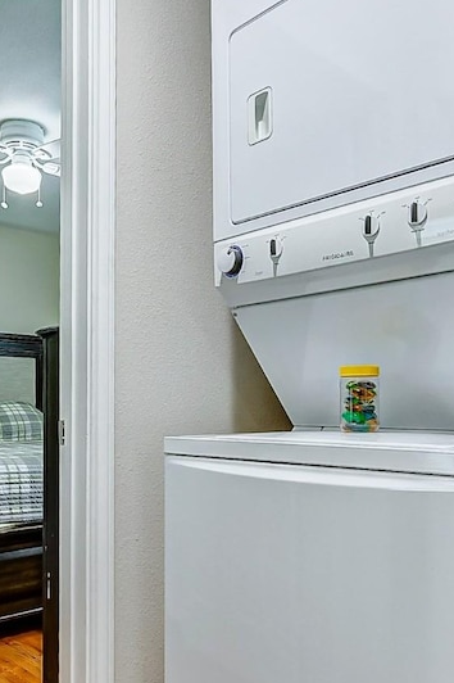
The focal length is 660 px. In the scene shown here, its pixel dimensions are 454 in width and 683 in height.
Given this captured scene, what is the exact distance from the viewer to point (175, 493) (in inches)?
51.4

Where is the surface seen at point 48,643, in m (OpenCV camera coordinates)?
(-0.56, 0.95, 2.00)

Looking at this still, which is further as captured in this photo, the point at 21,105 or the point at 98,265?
the point at 21,105

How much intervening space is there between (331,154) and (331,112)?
0.27 ft

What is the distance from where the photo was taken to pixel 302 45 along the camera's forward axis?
4.49 ft

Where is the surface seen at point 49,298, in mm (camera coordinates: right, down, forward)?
(-1547, -367, 5712)

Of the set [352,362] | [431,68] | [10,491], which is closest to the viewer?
[431,68]

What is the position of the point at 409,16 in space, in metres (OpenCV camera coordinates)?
(0.31, -0.55, 1.19)

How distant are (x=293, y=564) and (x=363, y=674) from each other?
0.19 metres

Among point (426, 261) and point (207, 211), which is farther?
point (207, 211)

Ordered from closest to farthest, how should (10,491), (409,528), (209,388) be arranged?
(409,528) → (209,388) → (10,491)

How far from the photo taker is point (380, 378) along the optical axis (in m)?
1.36

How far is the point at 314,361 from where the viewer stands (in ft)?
4.87

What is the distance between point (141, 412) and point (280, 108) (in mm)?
721

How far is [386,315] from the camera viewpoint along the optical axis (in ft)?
4.29

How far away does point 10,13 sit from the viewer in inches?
106

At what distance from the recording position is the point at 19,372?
511 cm

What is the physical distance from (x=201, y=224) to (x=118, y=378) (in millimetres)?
494

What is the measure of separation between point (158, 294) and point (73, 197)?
30 cm

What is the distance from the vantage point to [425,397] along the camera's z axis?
4.31 feet

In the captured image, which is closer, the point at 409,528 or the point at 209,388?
the point at 409,528

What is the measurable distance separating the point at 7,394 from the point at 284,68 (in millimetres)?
4138

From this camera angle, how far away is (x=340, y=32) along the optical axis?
1.30 m
